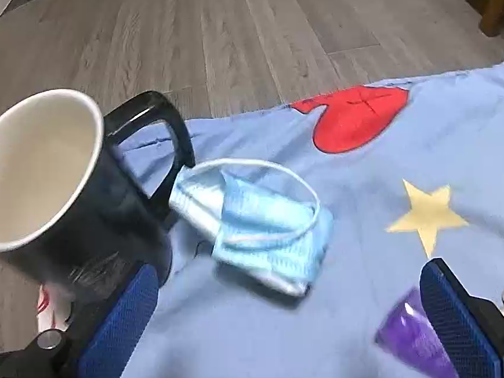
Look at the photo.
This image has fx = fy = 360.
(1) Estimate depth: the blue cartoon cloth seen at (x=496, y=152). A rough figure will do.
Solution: ~0.24 m
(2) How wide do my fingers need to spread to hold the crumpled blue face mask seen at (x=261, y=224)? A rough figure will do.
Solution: ~0.09 m
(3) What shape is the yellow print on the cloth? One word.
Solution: Star
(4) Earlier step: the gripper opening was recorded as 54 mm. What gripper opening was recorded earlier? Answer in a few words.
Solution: 54 mm
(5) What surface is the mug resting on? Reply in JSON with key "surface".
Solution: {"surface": "light blue printed cloth"}
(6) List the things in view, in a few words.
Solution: Mug, face mask, purple object, printed cloth, gripper fingers
